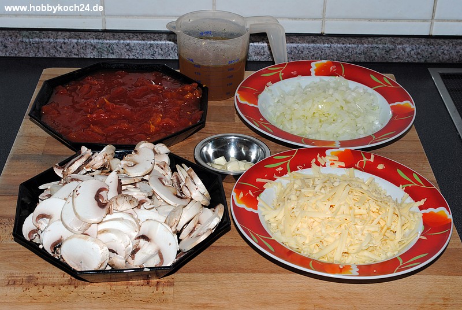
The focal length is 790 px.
Input: Give me the width of the plastic measuring jug, please.
Output: 14.3 cm
Input: What's the physical length of the red rimmed plate located at x=366, y=166?
Output: 23.8 cm
Input: The red rimmed plate located at x=366, y=166 to the shredded cheese pile located at x=340, y=217, how far?
Output: 11.4 cm
